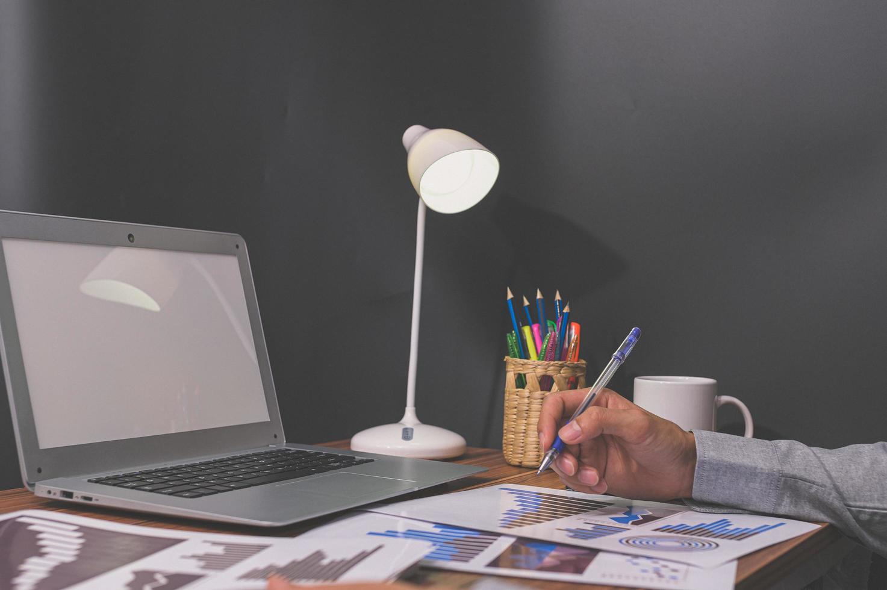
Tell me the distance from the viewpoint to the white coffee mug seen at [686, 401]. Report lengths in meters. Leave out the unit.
1.03

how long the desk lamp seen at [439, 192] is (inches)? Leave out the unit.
12

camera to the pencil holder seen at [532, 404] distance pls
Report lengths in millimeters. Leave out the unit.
1096

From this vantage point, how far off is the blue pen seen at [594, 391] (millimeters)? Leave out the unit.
926

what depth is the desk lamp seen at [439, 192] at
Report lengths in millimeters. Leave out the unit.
1181

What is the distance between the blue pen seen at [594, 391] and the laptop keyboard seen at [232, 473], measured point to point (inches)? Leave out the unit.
11

